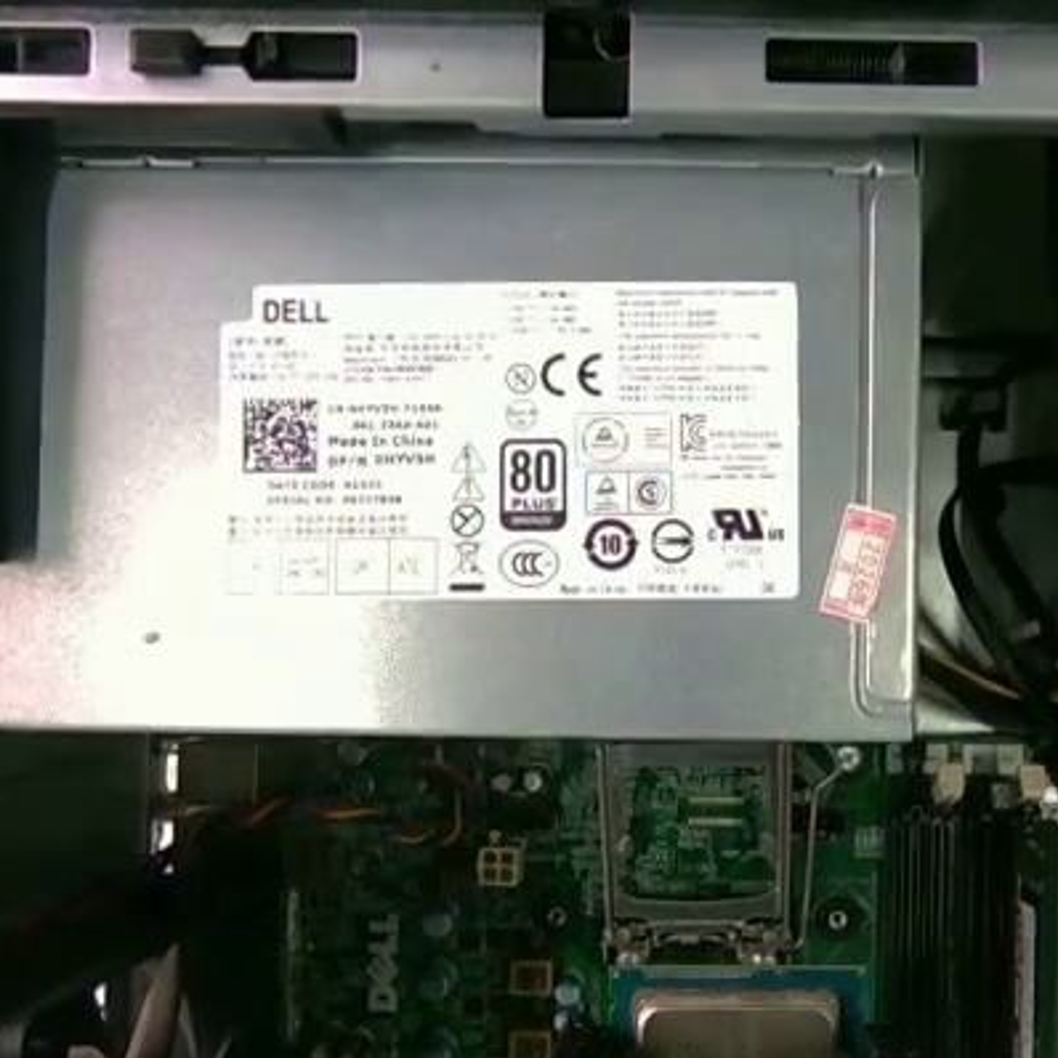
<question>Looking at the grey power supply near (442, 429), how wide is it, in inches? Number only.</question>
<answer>3.1</answer>
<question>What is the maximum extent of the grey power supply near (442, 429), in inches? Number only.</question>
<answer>4.6</answer>
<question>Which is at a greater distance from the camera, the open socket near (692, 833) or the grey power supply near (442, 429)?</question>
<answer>open socket</answer>
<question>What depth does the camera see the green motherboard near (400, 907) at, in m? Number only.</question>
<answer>0.282</answer>
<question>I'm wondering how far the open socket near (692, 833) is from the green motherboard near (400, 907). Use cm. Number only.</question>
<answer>8.1</answer>
